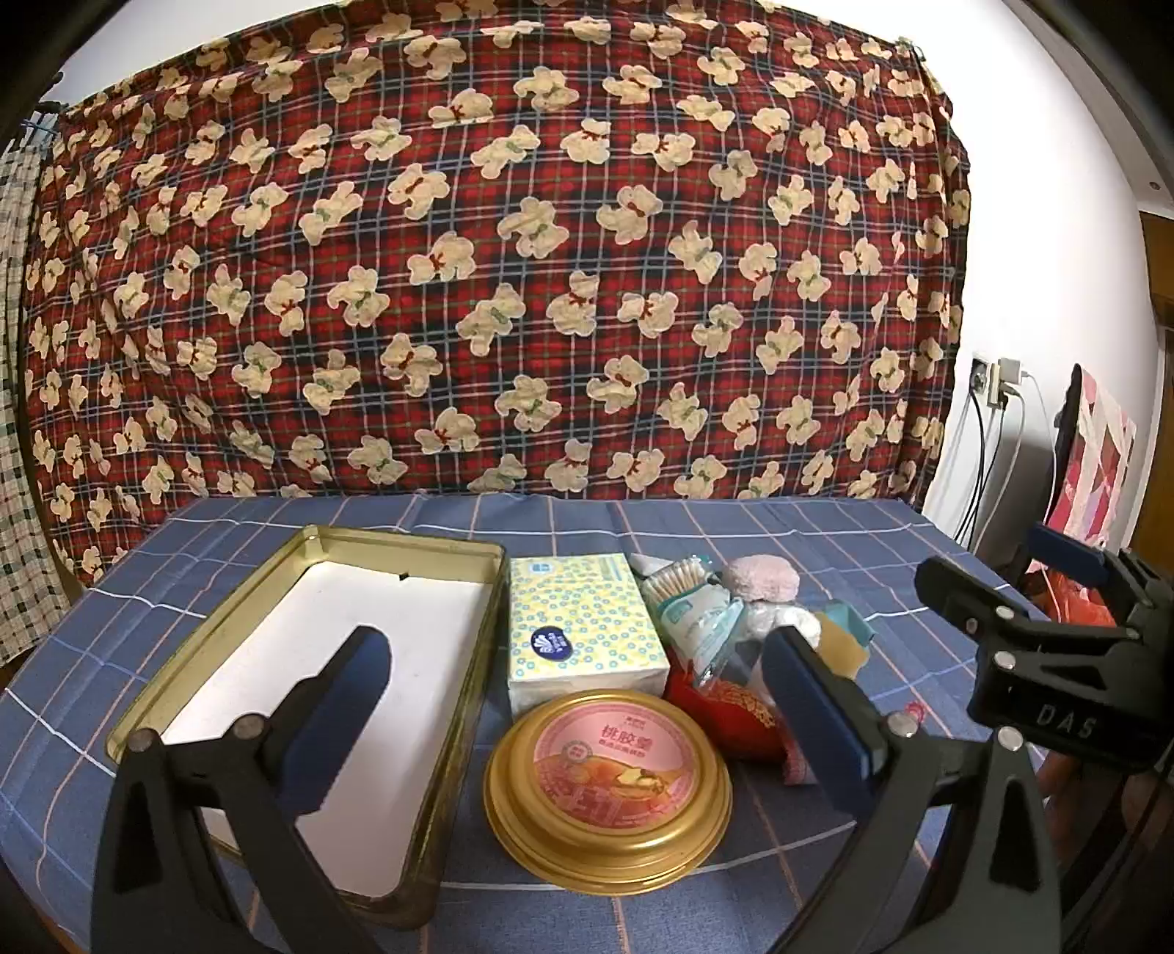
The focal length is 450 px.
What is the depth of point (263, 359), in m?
0.433
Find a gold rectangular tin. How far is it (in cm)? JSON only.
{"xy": [412, 547], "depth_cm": 36.7}
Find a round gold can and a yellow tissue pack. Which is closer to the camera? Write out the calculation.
Round gold can: at (608, 789), depth ≈ 16.3 cm
Yellow tissue pack: at (579, 624), depth ≈ 26.9 cm
Compare the depths: 16.3 < 26.9
Closer to the camera: round gold can
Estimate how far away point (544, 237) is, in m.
0.429
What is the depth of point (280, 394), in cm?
45.2
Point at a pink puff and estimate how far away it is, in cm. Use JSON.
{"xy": [759, 579], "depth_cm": 35.4}
